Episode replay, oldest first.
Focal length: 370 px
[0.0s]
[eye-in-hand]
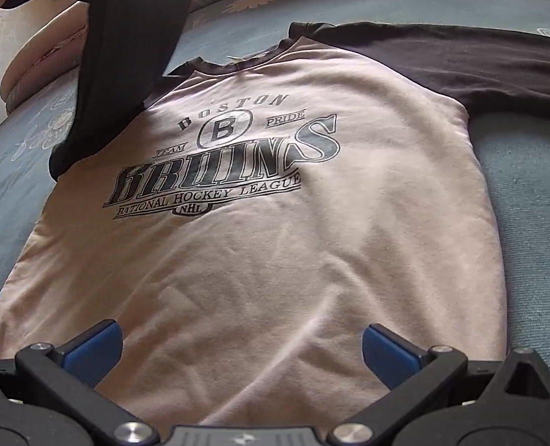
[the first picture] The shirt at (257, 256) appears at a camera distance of twenty-four centimetres.
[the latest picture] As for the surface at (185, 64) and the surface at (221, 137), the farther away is the surface at (185, 64).
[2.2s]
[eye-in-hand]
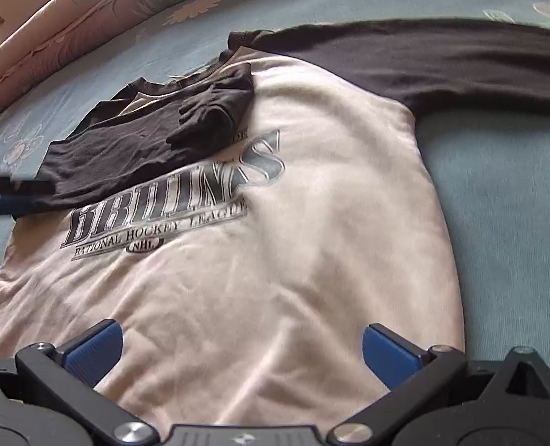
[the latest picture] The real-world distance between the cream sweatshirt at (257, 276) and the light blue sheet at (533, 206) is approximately eighteen centimetres.
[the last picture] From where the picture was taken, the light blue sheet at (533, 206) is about nineteen centimetres away.
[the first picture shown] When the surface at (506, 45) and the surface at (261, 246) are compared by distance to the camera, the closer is the surface at (261, 246).
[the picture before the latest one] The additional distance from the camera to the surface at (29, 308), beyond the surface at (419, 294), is eleven centimetres.
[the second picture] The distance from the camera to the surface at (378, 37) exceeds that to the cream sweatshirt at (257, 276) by twelve centimetres.
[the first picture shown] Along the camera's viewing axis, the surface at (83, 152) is forty-two centimetres out.
